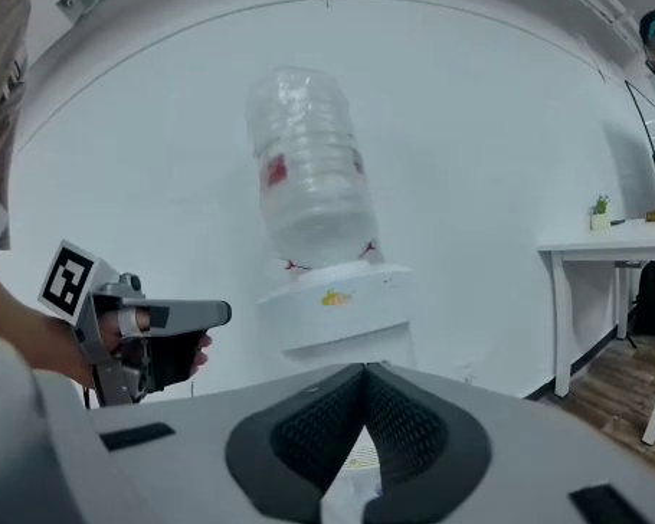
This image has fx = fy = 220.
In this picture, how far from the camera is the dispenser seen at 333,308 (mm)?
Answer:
about 375 millimeters
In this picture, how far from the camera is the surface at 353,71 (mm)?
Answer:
about 672 millimeters
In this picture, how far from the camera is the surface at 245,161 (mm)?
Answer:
about 680 millimeters
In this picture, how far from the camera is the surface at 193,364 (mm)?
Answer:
about 214 millimeters
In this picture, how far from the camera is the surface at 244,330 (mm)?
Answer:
about 680 millimeters
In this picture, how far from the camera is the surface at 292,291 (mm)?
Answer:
about 379 millimeters
